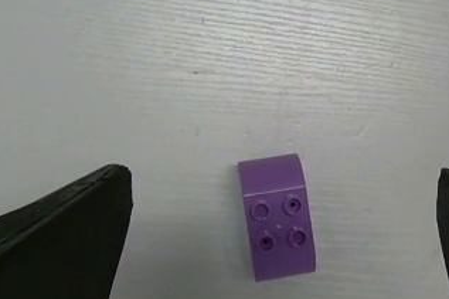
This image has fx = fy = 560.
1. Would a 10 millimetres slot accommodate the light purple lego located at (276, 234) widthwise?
No.
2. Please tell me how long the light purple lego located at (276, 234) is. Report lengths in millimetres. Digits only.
60
